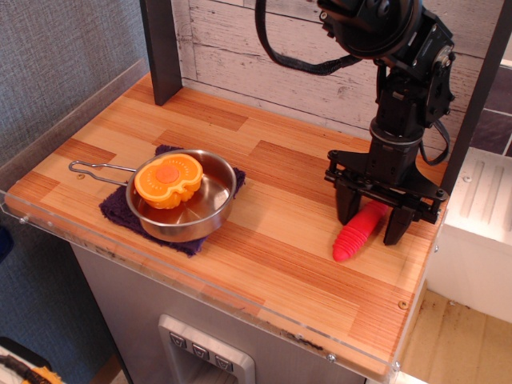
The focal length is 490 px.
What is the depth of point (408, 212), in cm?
39.6
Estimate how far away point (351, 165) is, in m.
0.412
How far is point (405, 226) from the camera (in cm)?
40.6
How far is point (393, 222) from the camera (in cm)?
41.0
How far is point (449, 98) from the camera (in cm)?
35.8
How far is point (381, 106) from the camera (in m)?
0.362
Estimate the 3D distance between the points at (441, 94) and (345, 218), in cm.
14.5
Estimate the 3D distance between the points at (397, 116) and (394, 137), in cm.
1.8
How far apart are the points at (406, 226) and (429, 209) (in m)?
0.024
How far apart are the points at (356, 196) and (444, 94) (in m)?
0.130
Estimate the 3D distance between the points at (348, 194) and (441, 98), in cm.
11.5
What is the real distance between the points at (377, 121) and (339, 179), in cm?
6.9
